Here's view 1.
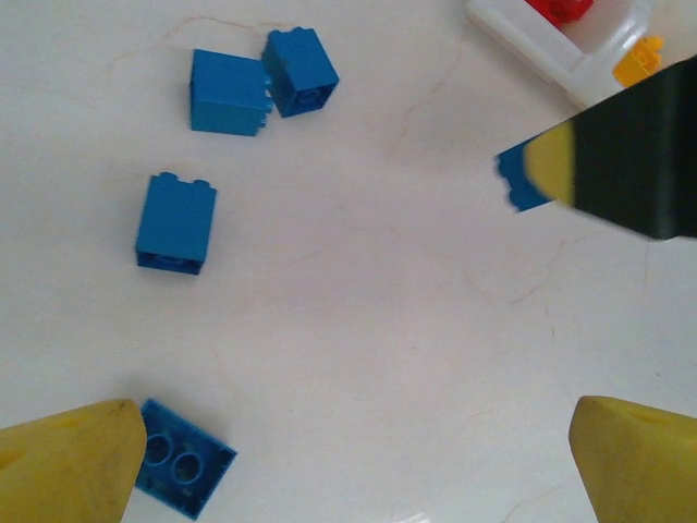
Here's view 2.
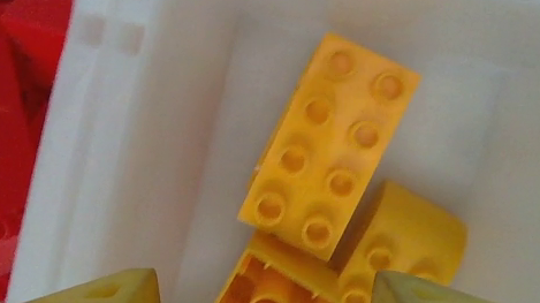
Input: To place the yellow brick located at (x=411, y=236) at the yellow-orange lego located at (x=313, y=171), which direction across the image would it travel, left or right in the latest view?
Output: Left
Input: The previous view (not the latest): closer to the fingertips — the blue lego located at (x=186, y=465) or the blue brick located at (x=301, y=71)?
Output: The blue lego
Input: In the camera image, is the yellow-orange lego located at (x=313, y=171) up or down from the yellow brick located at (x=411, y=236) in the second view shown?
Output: Up
